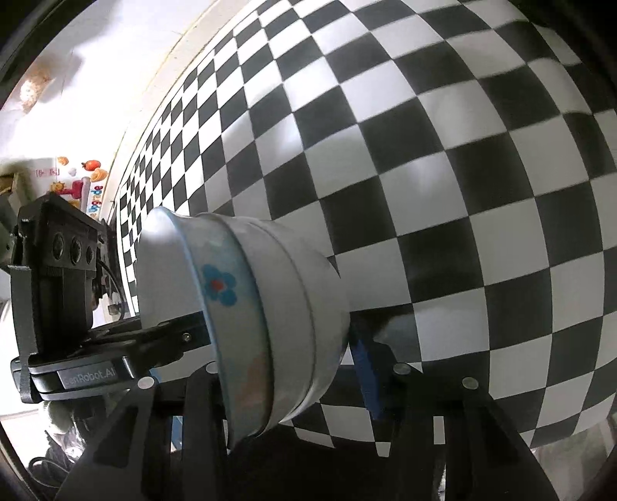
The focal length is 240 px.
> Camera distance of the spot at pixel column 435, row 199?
About 11.2 cm from the camera.
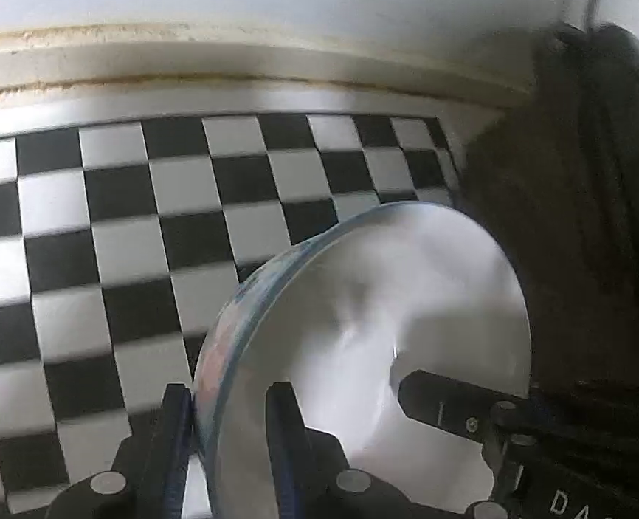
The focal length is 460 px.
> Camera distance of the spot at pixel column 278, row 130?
About 33.5 cm from the camera.
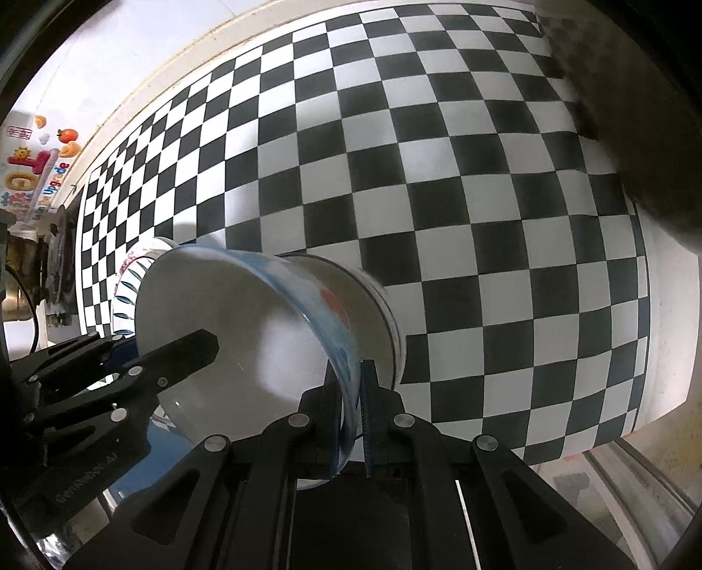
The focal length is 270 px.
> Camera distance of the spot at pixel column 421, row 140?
About 18.9 cm from the camera.
